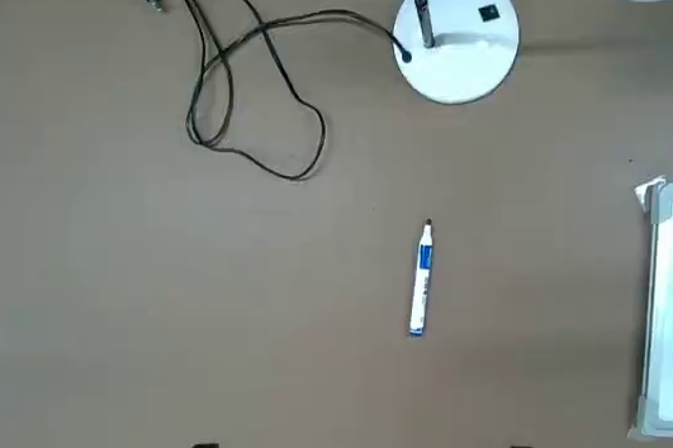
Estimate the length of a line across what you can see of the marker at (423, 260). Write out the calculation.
Physical size ≈ 13.7 cm
Edges: (415, 335), (428, 219)
Size in pixels = √((428 − 415)² + (335 − 219)²) = 117 px
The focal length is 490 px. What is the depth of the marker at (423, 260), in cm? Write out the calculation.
Depth = focal length × physical size ÷ size in pixels = 490 × 13.7 ÷ 117 = 57.4 cm
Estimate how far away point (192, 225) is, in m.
0.592
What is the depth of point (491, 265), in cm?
57.9
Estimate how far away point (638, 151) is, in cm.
55.8
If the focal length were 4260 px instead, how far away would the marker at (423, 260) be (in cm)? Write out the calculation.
Depth = focal length × physical size ÷ size in pixels = 4260 × 13.7 ÷ 117 = 498.8 cm
